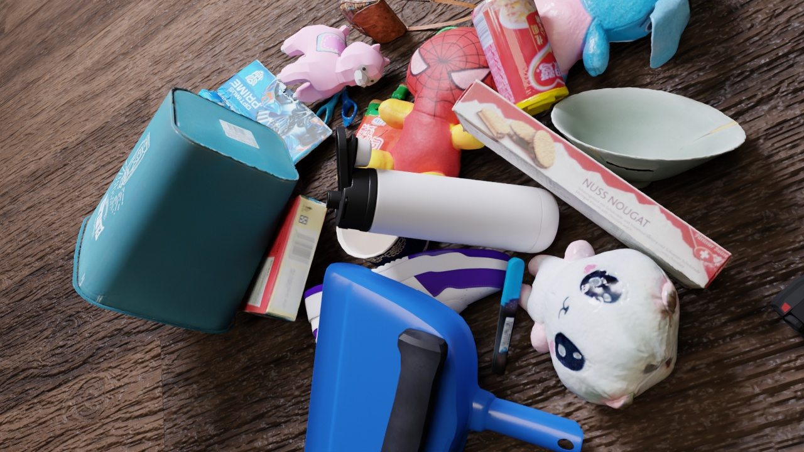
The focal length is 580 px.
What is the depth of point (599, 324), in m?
0.49
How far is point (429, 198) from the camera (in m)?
0.54
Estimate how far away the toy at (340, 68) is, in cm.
80.6
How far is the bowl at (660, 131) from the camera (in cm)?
56.6
